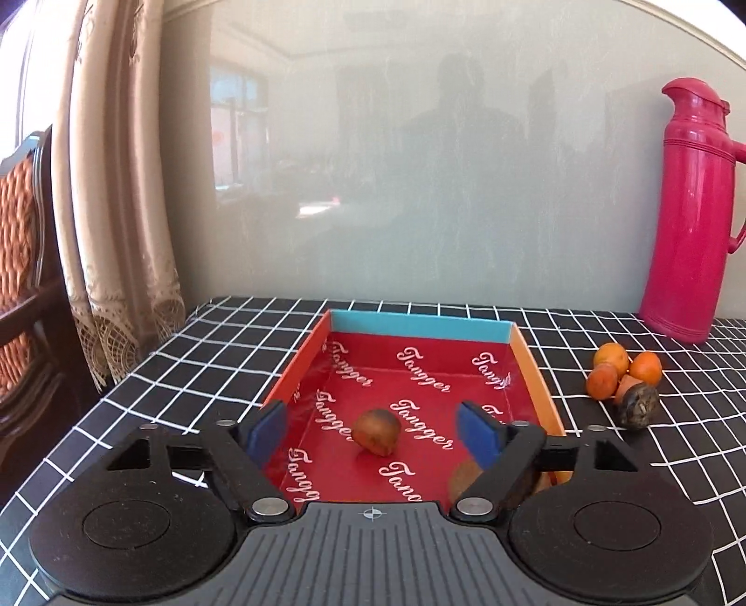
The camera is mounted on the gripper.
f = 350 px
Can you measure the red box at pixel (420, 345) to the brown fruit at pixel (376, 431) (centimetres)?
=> It comes to 11.3 centimetres.
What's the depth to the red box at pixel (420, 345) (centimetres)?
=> I'd say 30.6 centimetres.
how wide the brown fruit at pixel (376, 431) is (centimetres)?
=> It measures about 3.1 centimetres.
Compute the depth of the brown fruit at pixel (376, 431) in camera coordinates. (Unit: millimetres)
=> Close to 211 millimetres.
